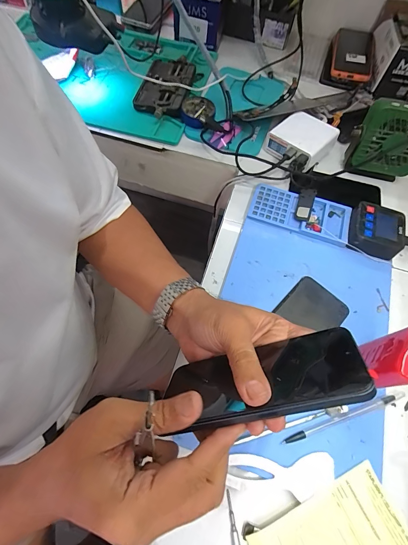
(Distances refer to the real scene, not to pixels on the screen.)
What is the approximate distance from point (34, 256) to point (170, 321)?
0.461 ft

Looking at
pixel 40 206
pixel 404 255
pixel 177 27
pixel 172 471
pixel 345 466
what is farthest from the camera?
pixel 177 27

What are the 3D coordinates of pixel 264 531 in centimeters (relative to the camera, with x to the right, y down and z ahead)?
(5.8, 24.8, 28.2)

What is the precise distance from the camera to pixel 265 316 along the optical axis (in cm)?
26.8

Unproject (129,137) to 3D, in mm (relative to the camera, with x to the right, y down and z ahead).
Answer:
(-129, -234, 508)

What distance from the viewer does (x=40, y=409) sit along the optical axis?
13.84 inches

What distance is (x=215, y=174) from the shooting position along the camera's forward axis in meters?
0.52

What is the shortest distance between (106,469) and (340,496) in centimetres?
25.3

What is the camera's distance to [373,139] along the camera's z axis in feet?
1.46

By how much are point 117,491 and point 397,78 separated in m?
0.77

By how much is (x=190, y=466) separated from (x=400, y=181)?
1.786ft

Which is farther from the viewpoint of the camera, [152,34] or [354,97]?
[152,34]

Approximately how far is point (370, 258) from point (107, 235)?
366 millimetres

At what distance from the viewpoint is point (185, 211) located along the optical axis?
1374 mm

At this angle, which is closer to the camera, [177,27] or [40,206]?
[40,206]

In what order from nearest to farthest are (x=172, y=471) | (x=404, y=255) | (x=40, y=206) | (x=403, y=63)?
(x=172, y=471), (x=40, y=206), (x=404, y=255), (x=403, y=63)

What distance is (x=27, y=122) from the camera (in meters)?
0.22

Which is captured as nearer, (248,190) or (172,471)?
(172,471)

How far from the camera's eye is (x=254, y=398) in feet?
0.66

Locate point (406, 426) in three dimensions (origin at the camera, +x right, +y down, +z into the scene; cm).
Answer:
(23.4, 17.8, 33.9)

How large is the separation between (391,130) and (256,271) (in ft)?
0.96

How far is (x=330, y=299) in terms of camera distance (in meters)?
0.39

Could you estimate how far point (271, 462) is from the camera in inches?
12.05
